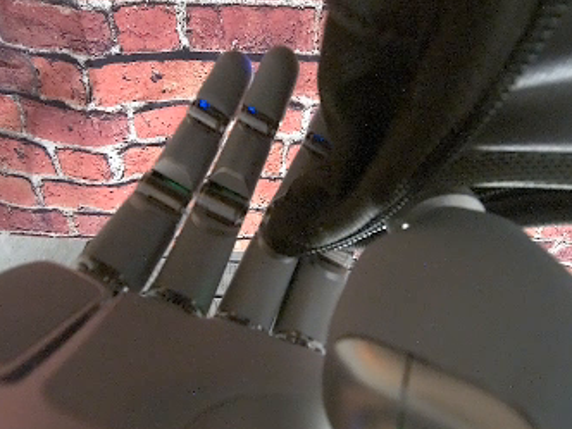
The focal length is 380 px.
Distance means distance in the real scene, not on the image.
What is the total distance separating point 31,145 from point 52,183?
71 millimetres

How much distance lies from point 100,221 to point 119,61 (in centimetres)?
31.5

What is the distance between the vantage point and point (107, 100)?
0.597 meters

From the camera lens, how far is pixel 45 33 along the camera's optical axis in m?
0.548

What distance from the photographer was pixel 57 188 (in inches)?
27.81

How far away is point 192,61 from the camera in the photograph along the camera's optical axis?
0.592m

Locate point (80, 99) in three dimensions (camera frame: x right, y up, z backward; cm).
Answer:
(-31.6, 16.3, -59.5)

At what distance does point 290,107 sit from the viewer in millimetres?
659

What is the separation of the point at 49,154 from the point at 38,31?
0.626 feet

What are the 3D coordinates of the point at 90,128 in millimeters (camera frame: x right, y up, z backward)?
(-315, 128, -623)

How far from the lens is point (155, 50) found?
573 mm

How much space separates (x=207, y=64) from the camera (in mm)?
599

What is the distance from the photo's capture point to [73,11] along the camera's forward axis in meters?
0.521

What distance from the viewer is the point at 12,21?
54.9 cm

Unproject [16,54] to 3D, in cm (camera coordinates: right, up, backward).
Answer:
(-40.1, 22.0, -57.7)
